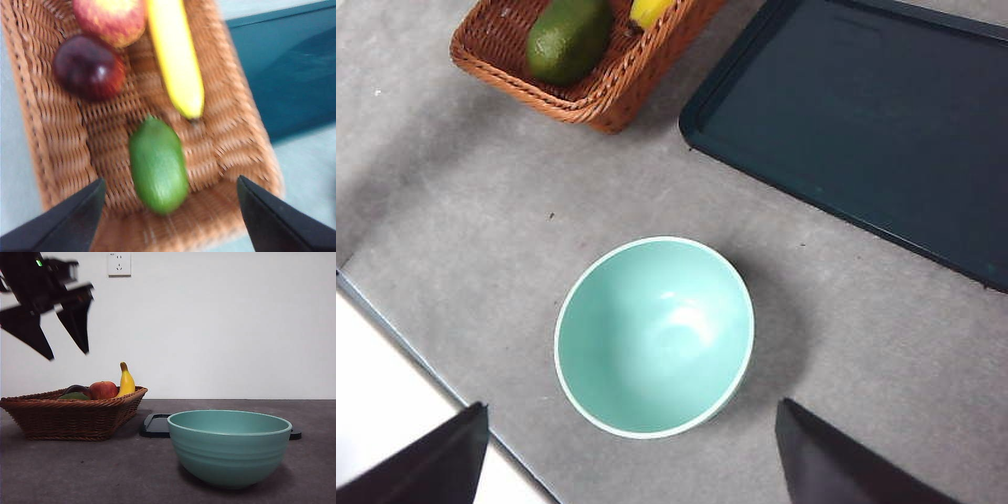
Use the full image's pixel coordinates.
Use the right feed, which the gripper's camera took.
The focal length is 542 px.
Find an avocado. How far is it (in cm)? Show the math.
Position in the image: (567, 36)
Edge pixels: (525, 44), (607, 44)
Apparent span = 607 - 525 = 82 px
Actual span ≈ 6.8 cm
Distance = focal length × actual span / apparent span = 542 × 6.8 / 82 = 44.9 cm
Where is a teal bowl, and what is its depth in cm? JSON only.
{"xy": [655, 334], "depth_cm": 36.8}
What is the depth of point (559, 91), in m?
0.472
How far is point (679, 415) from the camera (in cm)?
31.7
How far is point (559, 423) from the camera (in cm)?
36.9
